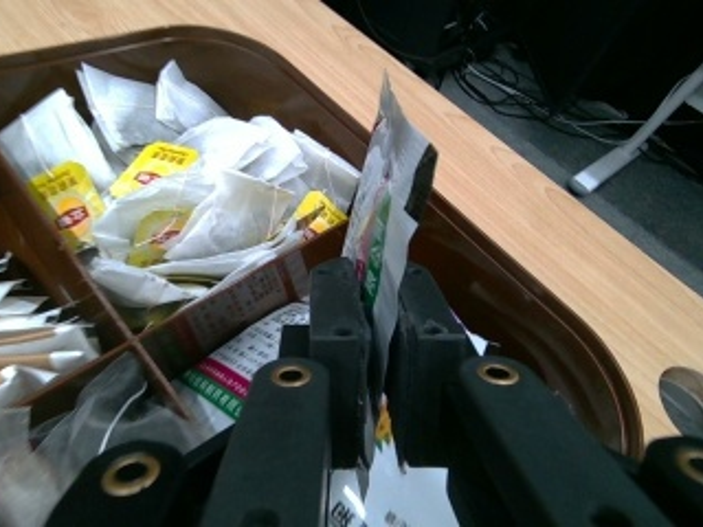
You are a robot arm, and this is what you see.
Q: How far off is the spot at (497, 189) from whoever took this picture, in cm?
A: Depth: 32.1 centimeters.
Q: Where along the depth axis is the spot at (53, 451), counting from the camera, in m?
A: The camera is 0.114 meters from the spot at (53, 451).
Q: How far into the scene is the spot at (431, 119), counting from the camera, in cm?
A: I'd estimate 34.9 centimeters.
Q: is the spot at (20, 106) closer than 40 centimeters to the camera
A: Yes
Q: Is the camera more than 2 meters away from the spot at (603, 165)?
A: No
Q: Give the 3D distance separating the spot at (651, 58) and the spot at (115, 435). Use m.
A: Best guess: 2.026 meters.
